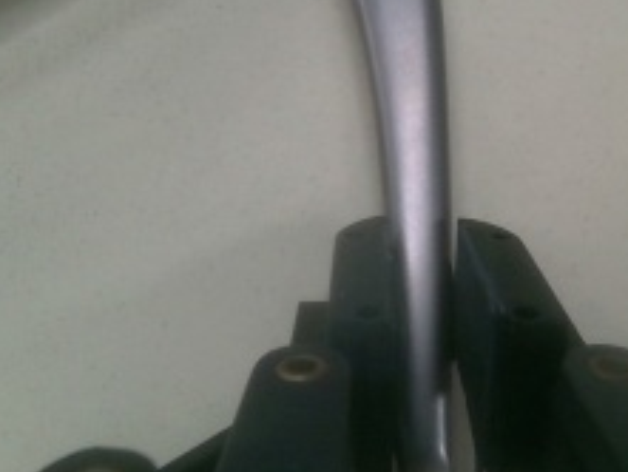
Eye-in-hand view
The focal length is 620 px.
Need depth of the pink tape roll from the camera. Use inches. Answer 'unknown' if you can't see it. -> unknown
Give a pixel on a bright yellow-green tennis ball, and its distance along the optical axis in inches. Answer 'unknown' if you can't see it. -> unknown
The steel utensil handle is how far from the camera, in inches? Answer 'unknown' if you can't see it. -> 3.9 in
What is the depth value of the spot at (234,359), in inches? -> 4.5 in
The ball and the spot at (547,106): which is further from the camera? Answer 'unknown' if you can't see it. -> unknown
